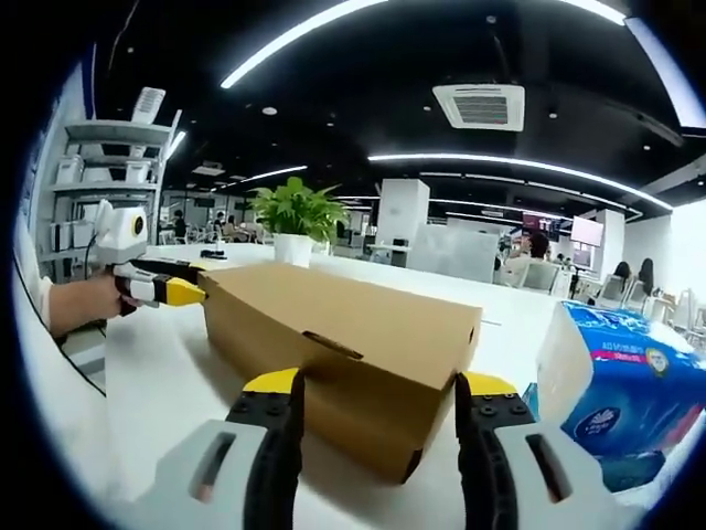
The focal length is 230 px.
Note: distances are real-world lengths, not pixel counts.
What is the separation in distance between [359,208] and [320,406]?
18.682 feet

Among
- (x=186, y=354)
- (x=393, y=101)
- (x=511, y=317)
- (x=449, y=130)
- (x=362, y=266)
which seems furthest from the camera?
(x=449, y=130)

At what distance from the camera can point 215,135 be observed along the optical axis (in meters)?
2.984

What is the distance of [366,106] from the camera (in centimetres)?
252.3

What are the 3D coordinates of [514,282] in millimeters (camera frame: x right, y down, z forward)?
(1524, 139, 2154)

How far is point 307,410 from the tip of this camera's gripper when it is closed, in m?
0.069

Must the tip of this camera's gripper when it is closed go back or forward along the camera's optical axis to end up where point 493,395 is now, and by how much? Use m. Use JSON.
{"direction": "back", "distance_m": 0.052}

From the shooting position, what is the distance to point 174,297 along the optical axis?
0.177m

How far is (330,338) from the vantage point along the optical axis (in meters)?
0.119

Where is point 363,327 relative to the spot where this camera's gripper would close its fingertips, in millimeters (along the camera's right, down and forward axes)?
(-16, -21, 6)

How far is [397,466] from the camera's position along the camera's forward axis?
10.0 cm

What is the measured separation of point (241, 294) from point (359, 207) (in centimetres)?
563.3

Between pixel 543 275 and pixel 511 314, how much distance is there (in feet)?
6.513

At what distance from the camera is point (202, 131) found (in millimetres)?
2738

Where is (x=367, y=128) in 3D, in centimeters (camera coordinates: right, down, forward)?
(-6.4, -217.0, 312.7)

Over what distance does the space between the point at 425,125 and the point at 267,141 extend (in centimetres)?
283.2

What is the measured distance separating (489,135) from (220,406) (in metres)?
3.757

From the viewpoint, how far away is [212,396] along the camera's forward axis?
0.150 meters

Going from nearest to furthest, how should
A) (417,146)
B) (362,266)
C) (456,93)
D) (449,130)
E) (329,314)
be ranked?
(329,314) < (362,266) < (456,93) < (449,130) < (417,146)

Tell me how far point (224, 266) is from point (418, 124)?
320.0 cm

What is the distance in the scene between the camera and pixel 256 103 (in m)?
2.310

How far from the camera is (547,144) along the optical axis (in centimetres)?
229.4

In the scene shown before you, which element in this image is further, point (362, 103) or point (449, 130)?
point (449, 130)

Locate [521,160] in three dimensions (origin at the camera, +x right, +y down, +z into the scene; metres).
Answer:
(2.549, -1.854, 3.058)

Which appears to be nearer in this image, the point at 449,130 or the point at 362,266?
the point at 362,266

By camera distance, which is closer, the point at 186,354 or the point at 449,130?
the point at 186,354

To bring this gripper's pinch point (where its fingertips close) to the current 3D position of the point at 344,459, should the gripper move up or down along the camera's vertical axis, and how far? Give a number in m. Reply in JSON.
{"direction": "down", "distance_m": 0.075}
